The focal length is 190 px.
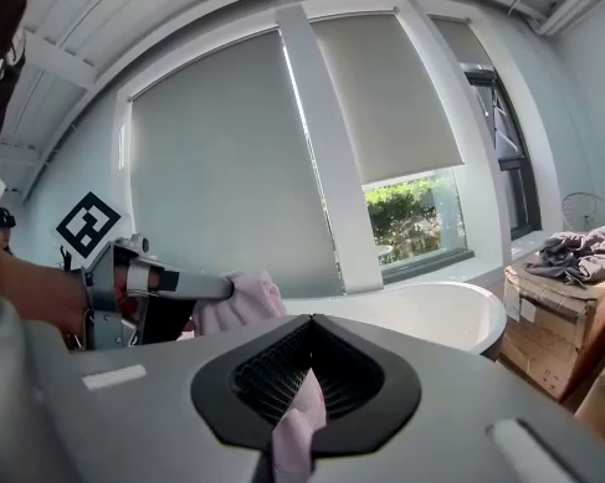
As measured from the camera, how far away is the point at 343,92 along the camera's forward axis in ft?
3.235

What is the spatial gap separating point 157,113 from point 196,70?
491mm

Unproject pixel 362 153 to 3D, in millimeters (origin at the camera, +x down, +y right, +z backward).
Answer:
(-531, 356, -1029)

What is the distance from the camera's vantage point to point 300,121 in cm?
105.9

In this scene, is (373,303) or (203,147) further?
(203,147)

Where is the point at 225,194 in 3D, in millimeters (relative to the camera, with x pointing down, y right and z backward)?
(-302, -506, -1170)

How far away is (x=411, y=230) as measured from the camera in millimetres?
1247

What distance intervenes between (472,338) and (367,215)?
76.5 centimetres

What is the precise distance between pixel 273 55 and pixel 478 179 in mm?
1675

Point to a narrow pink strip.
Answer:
(292, 433)

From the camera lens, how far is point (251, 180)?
113.9cm

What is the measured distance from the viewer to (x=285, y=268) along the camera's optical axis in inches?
46.30

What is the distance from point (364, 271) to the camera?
95.4cm

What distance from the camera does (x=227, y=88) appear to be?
108.3 centimetres

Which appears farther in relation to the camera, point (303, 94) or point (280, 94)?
point (280, 94)

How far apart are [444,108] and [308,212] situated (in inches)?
47.47

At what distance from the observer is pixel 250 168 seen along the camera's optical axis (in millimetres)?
1131

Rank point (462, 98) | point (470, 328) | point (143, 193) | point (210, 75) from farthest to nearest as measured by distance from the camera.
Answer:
point (143, 193) > point (210, 75) > point (462, 98) > point (470, 328)
